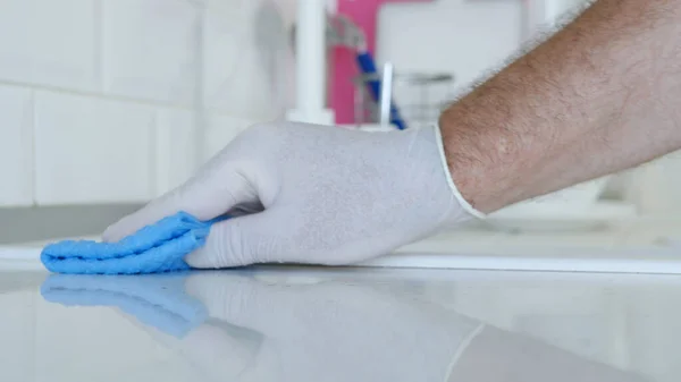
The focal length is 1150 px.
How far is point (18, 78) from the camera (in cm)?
75.5
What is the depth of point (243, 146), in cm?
66.0
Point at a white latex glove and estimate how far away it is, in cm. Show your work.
Position in the image: (314, 197)
Edge pixels: (103, 235), (451, 180)
Size in the image = sqrt((451 - 103)^2 + (235 - 180)^2) = 352 px
True size ≈ 19.9 cm
Distance from the camera = focal length * true size / size in the image = 1150 * 19.9 / 352 = 65.0 cm
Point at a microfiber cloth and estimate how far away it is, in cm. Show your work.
Position in the image: (132, 251)
Edge pixels: (45, 266), (220, 219)
Size in the image = sqrt((220 - 45)^2 + (266 - 219)^2) = 181 px
True size ≈ 10.1 cm
Distance from the camera = focal length * true size / size in the image = 1150 * 10.1 / 181 = 64.2 cm
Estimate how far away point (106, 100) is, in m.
0.859
